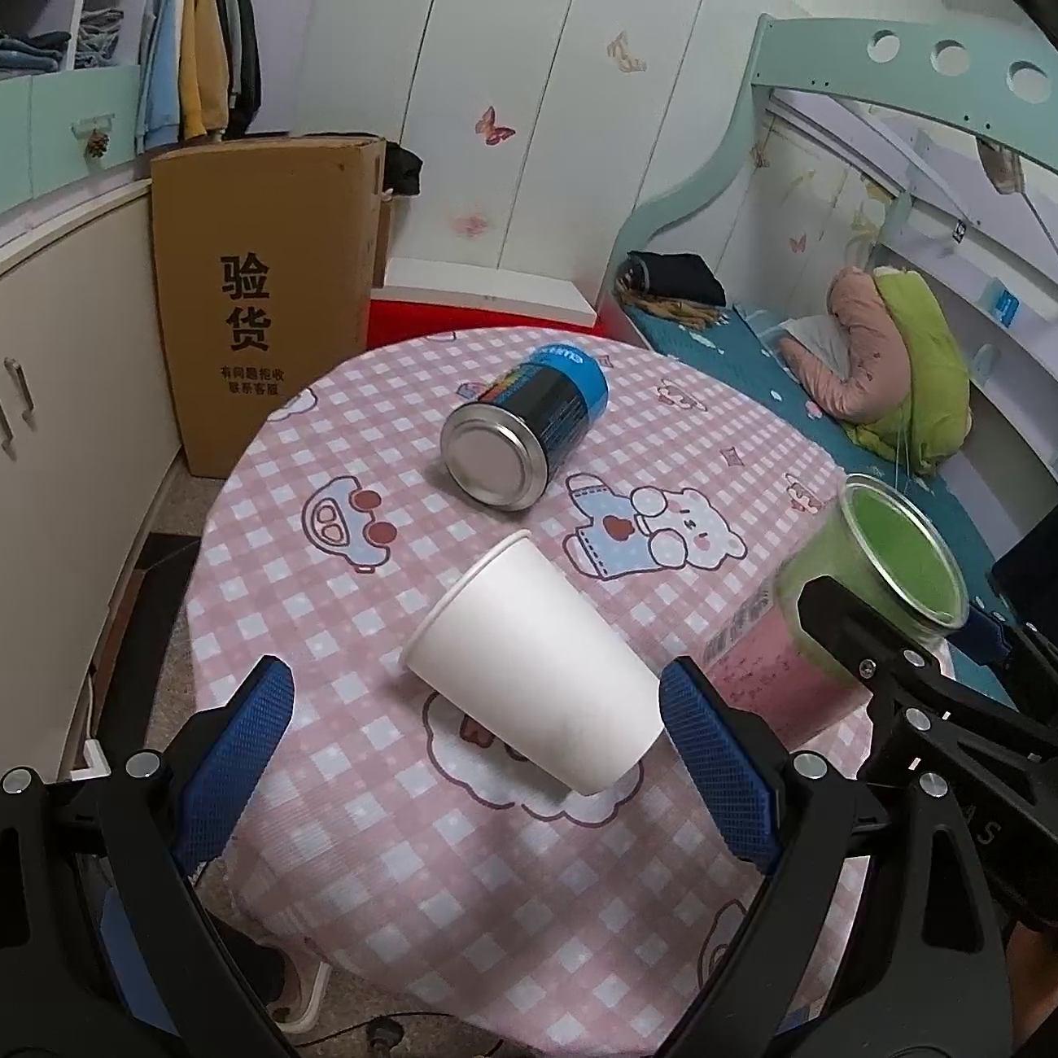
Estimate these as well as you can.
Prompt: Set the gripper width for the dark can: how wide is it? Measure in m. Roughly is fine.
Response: 0.06 m.

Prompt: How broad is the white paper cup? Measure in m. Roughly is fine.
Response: 0.06 m.

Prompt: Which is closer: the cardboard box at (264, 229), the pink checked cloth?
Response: The pink checked cloth.

